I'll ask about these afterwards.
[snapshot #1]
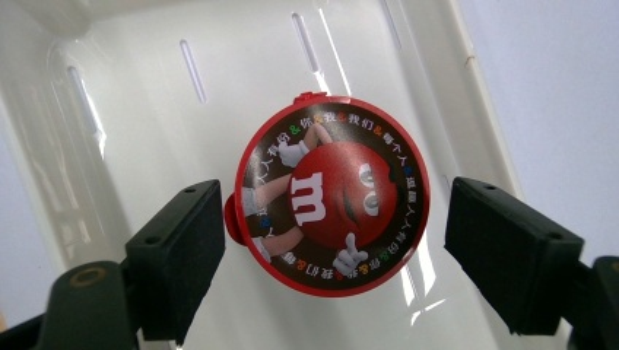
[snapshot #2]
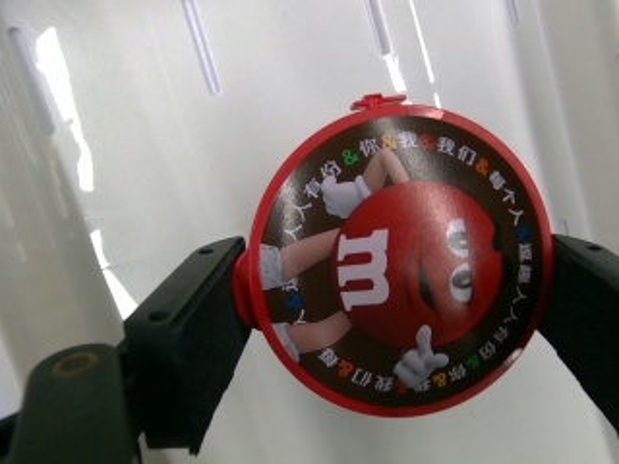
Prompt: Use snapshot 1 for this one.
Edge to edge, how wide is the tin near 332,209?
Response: Roughly 5.8 centimetres.

